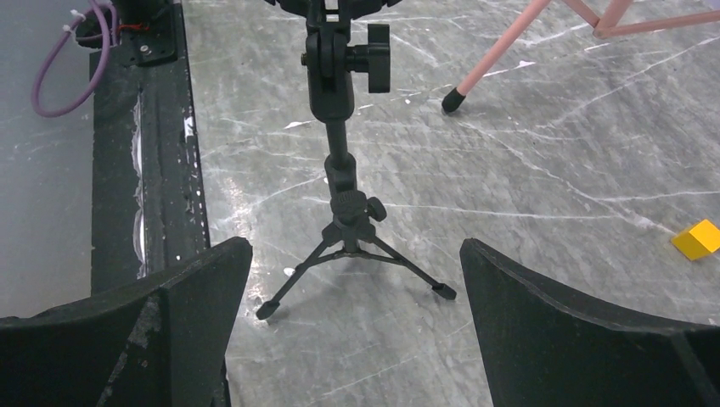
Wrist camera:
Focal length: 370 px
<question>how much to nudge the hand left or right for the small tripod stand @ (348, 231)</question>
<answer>Left 9 mm</answer>
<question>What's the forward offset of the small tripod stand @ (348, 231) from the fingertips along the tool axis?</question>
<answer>86 mm</answer>
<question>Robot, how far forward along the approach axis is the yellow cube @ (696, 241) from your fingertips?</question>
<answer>110 mm</answer>
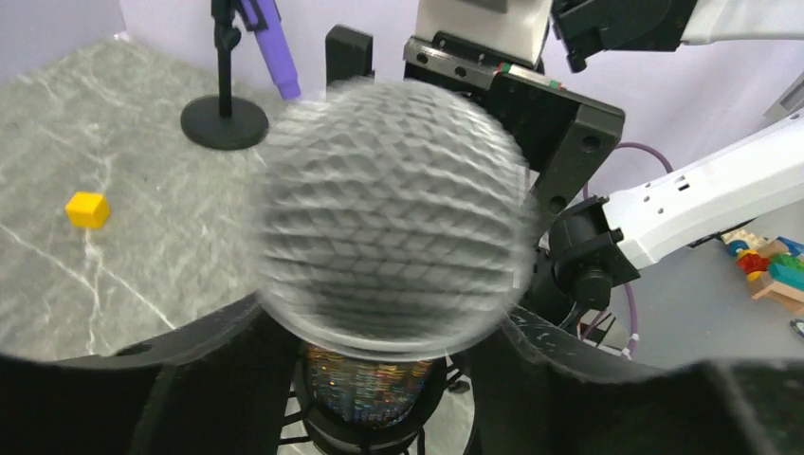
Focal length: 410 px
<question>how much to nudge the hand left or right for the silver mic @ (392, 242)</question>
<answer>Right 5 mm</answer>
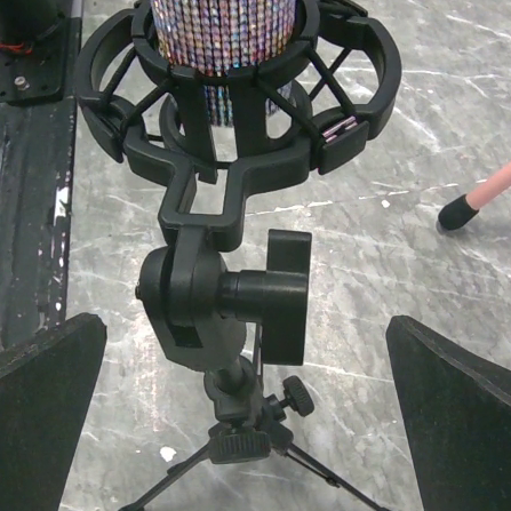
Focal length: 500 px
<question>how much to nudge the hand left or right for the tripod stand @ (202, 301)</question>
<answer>Left 6 mm</answer>
